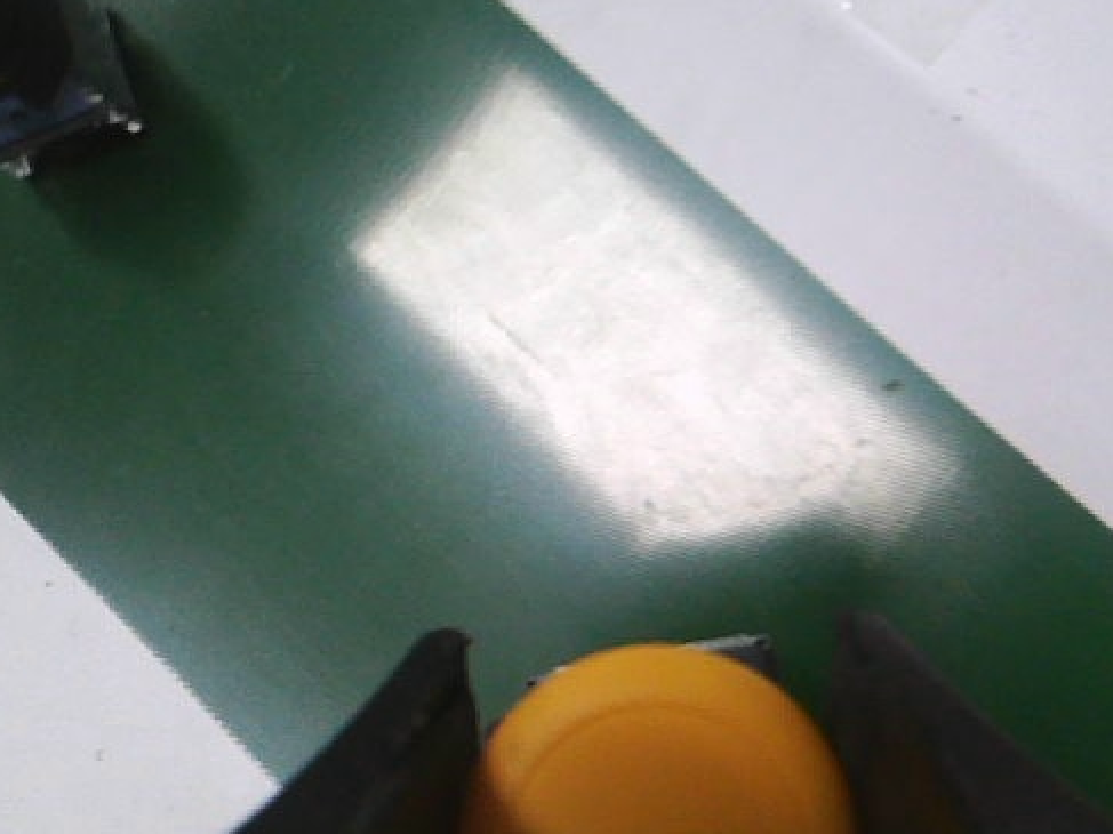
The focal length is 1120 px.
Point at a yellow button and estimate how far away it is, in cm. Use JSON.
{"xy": [657, 830], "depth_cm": 9.3}
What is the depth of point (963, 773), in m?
0.082
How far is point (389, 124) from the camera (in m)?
0.246
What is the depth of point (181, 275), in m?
0.245
